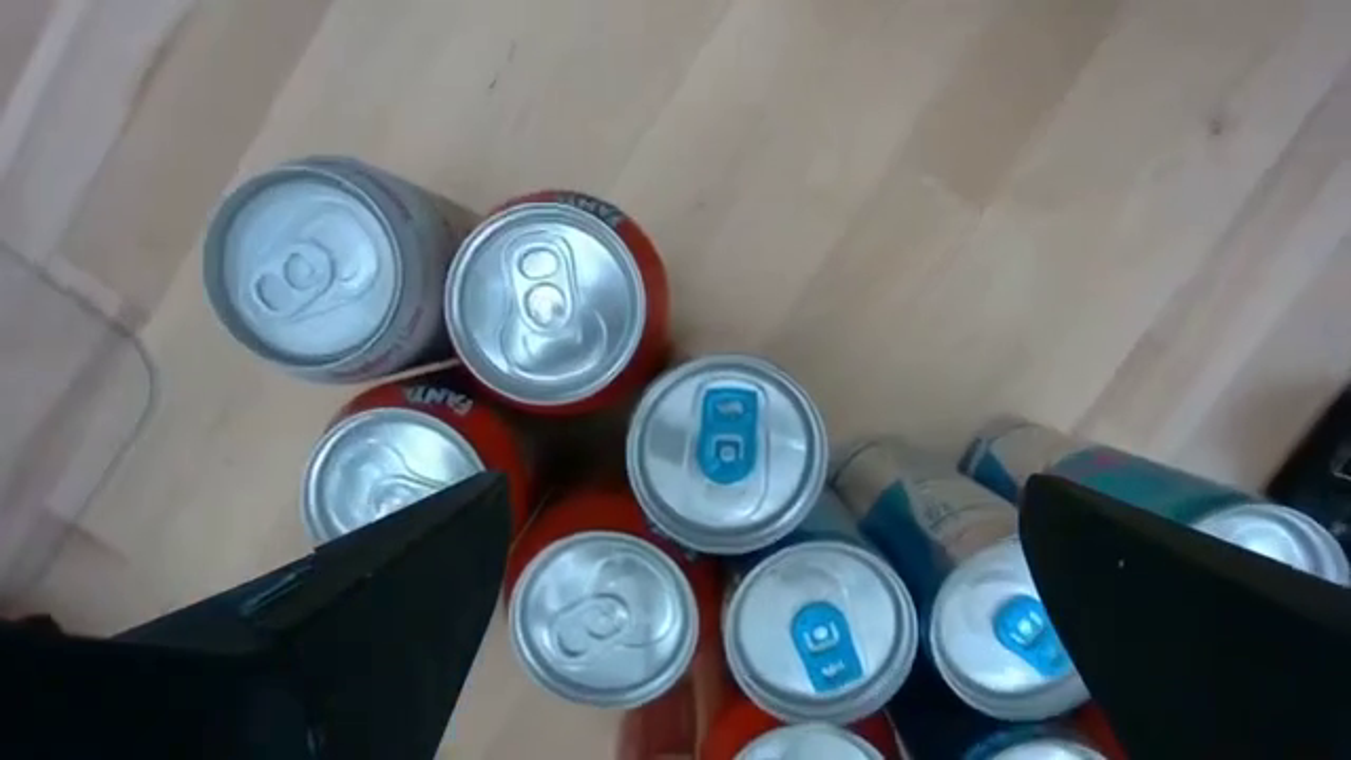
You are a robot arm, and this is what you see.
Question: Scanning this photo from top to bottom, which of the silver can at (729,452) or the silver-topped can at (1001,657) do you reach last?
Answer: the silver-topped can

Question: Which way could the silver-topped can at (1001,657) slide in the image and risk hitting the silver can at (729,452), left or right?
Answer: left

Question: Viewing this photo the right way up, on which side of the silver can at (729,452) does the silver-topped can at (1001,657) appear: left or right?
Answer: right

